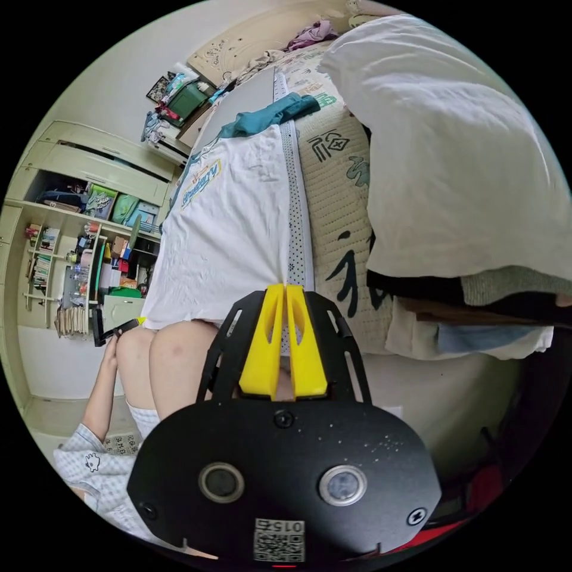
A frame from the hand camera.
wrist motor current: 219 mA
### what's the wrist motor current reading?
the wrist motor current is 219 mA.

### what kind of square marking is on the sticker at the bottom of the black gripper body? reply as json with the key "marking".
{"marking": "qr code"}

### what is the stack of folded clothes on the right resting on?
the stack of folded clothes is resting on the bed.

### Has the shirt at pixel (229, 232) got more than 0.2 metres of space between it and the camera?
Yep.

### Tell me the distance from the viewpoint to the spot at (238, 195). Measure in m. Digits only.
0.345

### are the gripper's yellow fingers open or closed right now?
the gripper looks closed, with its two yellow fingers together at the tips.

